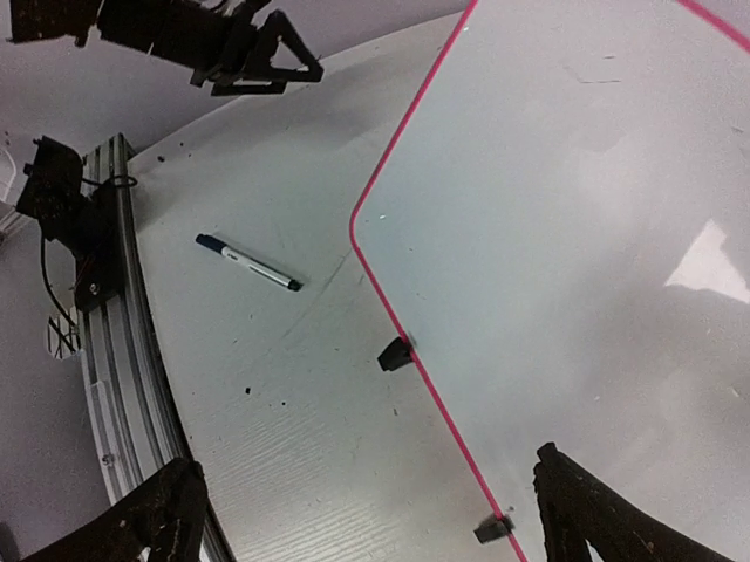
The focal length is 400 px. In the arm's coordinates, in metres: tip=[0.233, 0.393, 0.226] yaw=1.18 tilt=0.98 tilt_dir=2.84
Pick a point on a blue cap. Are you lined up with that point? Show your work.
Blue cap: pixel (206, 240)
Spot straight below the gripper: (407, 487)
Gap right in the picture ≈ -0.209 m
Gap up in the picture ≈ 0.249 m
Picture right, in the arm's axes = (cos(yaw), sin(yaw)) = (cos(1.18), sin(1.18)) = (0.381, 0.925)
Picture up, in the arm's axes = (-sin(yaw), cos(yaw)) = (-0.925, 0.381)
Move = gap right × picture right + gap up × picture up = -0.209 × (0.381, 0.925) + 0.249 × (-0.925, 0.381) = (-0.310, -0.098) m
Target = tip + move = (0.233, 0.393) + (-0.310, -0.098) = (-0.077, 0.295) m
Length of the move = √((-0.310)² + (-0.098)²) = 0.325 m
Lined up (within 0.02 m)? 0.325 ≥ 0.02, so no
